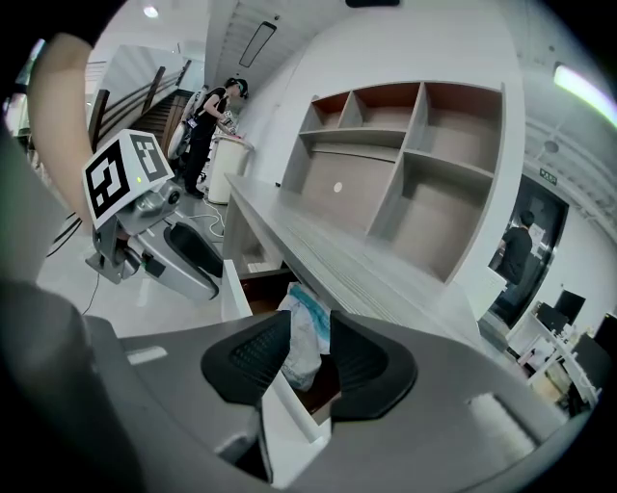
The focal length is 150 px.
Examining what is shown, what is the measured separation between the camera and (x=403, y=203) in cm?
44.0

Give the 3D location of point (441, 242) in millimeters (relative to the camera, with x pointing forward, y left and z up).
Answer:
(351, -396, 1)

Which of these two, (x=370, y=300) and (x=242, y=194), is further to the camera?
(x=242, y=194)

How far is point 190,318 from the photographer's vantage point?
1.853 feet

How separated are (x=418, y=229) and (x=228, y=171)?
171.0 centimetres

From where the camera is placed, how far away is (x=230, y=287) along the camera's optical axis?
0.448 feet

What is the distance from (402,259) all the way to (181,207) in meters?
1.599

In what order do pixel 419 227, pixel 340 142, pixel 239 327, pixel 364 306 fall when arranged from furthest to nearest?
pixel 340 142 > pixel 419 227 > pixel 364 306 > pixel 239 327

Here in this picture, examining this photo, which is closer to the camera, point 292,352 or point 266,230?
point 292,352

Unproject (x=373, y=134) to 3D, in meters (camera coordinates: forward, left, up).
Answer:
(0.414, -0.223, 0.376)

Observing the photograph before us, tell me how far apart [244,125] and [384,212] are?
358.8 cm

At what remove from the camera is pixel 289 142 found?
1.024m

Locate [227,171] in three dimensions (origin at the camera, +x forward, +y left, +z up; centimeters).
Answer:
(135.2, 87.9, 75.6)

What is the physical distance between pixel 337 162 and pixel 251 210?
578 millimetres

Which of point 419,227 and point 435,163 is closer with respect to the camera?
point 435,163

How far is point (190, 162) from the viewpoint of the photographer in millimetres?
1241

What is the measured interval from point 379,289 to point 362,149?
62.4cm

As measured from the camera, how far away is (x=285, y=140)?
3.538ft

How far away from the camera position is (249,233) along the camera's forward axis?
809 millimetres

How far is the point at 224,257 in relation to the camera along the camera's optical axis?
799 mm

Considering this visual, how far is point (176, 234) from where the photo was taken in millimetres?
145

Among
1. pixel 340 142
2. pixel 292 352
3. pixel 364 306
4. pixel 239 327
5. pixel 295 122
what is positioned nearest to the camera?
pixel 239 327

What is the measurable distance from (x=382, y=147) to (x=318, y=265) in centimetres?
58.5
